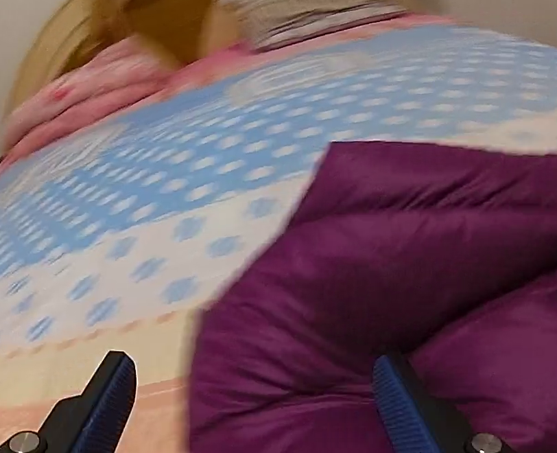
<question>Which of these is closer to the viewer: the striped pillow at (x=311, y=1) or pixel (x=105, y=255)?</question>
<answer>Pixel (x=105, y=255).</answer>
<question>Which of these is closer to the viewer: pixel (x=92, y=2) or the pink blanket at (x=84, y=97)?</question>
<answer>The pink blanket at (x=84, y=97).</answer>
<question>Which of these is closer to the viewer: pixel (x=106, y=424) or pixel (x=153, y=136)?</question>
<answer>Pixel (x=106, y=424).</answer>
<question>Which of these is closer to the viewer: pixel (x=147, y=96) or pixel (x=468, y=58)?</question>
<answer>Pixel (x=468, y=58).</answer>
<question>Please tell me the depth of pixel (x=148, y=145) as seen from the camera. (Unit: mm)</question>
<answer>722mm.</answer>
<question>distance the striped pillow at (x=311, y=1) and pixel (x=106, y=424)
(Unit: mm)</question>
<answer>1500mm.</answer>
